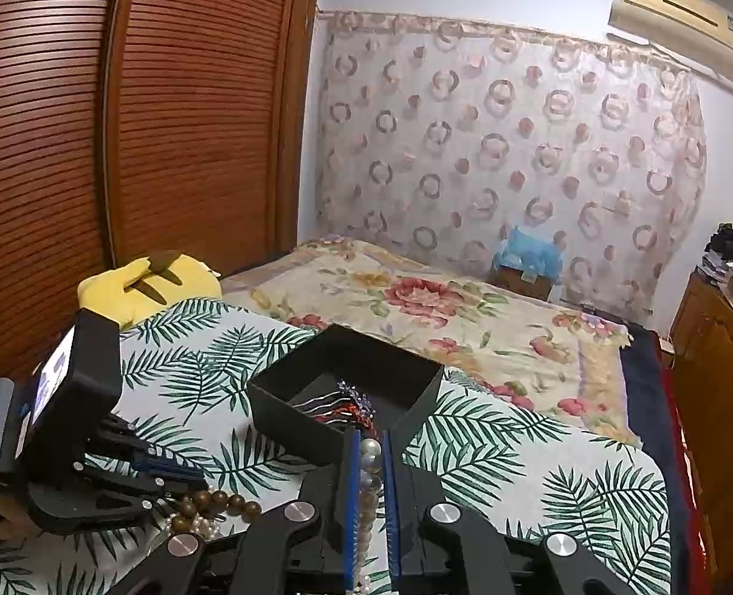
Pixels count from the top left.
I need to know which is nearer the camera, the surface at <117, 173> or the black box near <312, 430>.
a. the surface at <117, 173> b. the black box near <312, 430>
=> b
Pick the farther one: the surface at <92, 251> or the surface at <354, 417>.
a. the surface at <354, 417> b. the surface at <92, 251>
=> b
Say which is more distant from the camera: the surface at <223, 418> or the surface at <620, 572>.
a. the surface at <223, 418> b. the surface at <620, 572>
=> a
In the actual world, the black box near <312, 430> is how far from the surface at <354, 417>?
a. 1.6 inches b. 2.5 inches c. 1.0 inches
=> b
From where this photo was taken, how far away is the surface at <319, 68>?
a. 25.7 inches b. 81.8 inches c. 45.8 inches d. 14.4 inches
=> b
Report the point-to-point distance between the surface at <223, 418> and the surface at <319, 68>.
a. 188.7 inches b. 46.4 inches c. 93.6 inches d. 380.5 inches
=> c
